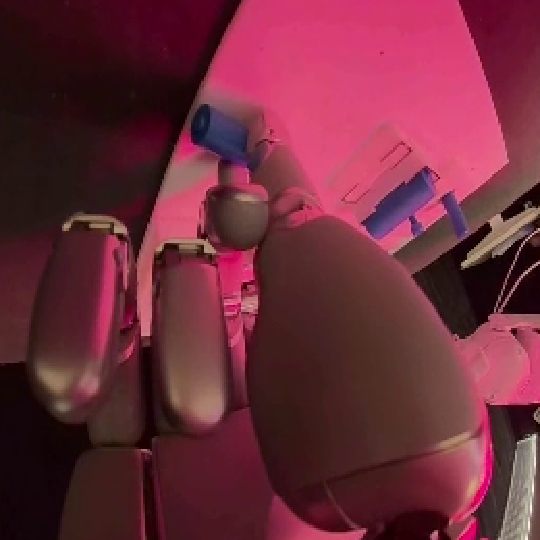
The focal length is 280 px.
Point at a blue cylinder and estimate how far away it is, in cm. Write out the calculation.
Position in the image: (212, 129)
Edge pixels: (193, 120), (245, 146)
Size in pixels = √((245 − 193)² + (146 − 120)²) = 58 px
True size ≈ 2.3 cm
Distance = focal length × true size / size in pixels = 280 × 2.3 / 58 = 11.1 cm
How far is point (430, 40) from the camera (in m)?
0.115
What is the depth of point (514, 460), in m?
1.973
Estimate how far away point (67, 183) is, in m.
0.106
